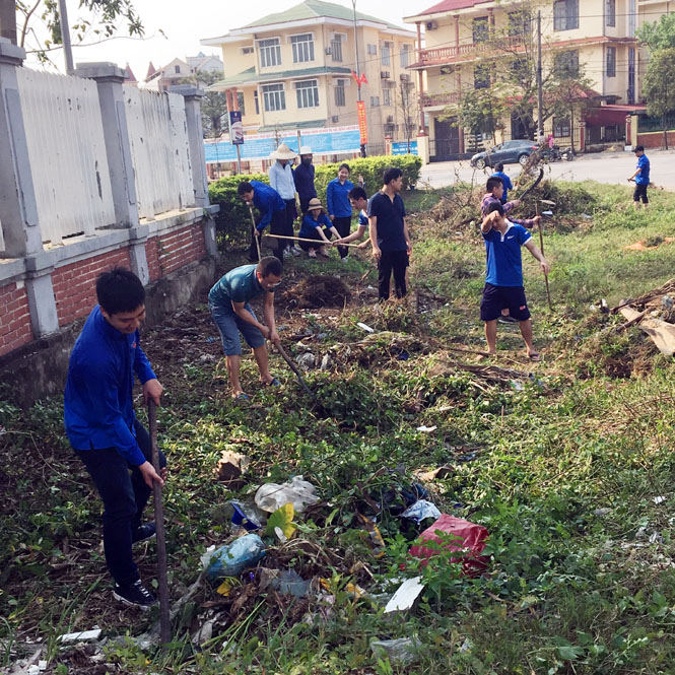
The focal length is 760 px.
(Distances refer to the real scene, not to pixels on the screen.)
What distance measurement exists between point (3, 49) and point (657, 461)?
5.52 metres

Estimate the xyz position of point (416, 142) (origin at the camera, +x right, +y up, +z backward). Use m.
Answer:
(4.72, 11.63, -45.50)

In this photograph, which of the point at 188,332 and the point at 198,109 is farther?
the point at 198,109

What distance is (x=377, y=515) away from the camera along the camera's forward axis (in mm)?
4281

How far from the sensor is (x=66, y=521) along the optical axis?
4.40 meters

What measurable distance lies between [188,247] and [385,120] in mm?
46953

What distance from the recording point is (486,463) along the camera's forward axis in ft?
16.2

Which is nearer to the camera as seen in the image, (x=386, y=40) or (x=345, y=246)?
(x=345, y=246)

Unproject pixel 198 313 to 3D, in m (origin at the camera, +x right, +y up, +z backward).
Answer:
(-1.71, 0.30, -9.39)

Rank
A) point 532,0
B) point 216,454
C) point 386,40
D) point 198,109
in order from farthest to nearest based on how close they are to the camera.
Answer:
point 386,40 → point 532,0 → point 198,109 → point 216,454

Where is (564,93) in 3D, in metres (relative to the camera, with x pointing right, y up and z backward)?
(11.40, 12.21, -38.22)

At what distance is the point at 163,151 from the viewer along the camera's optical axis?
9953 millimetres

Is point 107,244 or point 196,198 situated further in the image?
point 196,198

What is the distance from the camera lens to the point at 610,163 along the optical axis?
2995cm

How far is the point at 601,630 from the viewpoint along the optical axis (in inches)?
122

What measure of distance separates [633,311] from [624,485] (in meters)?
3.54

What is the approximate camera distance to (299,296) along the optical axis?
9.57 meters

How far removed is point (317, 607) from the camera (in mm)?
3467

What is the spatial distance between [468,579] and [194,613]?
1.30 m

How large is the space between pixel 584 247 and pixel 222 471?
915cm

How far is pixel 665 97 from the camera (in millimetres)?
37312

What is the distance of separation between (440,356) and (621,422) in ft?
6.64

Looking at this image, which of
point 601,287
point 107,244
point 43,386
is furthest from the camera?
point 601,287
